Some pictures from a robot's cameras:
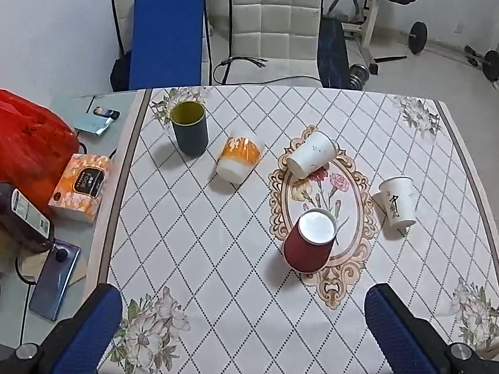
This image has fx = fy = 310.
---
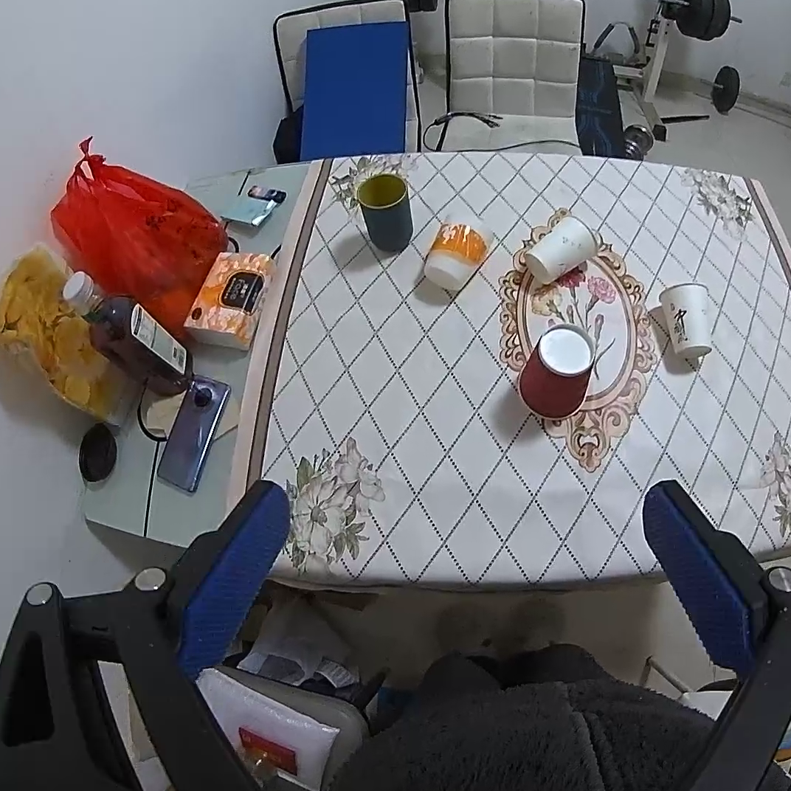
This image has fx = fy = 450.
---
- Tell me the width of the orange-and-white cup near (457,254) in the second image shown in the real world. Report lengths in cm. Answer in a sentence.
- Edge to edge, the orange-and-white cup near (457,254) in the second image shown spans 6.8 cm.
